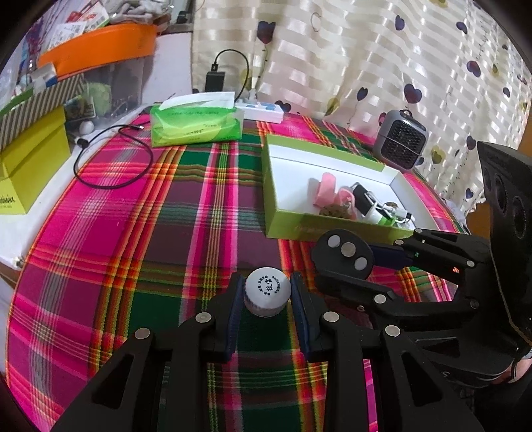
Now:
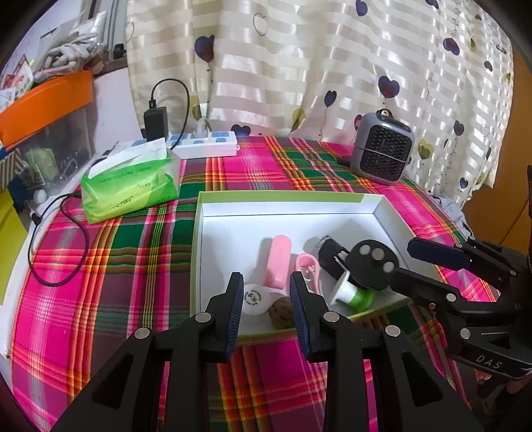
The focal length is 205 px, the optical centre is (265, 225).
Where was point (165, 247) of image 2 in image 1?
[232, 169]
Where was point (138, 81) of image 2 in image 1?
[200, 46]
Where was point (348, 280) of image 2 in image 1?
[376, 208]
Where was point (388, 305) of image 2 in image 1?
[404, 229]
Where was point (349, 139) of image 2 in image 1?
[372, 132]
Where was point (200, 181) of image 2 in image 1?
[255, 134]
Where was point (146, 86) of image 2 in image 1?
[207, 52]
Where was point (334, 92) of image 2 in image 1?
[366, 89]
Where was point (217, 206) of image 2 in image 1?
[279, 148]
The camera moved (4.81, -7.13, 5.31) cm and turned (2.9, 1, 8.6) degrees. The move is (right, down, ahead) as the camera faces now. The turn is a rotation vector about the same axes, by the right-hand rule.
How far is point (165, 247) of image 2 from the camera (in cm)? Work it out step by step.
Same point in image 1: (232, 169)
Lens distortion: too large to triangulate
Depth by eye ≈ 19.0 cm
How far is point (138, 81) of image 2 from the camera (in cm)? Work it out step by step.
Same point in image 1: (200, 46)
Lens distortion: too large to triangulate
Depth by eye ≈ 27.8 cm
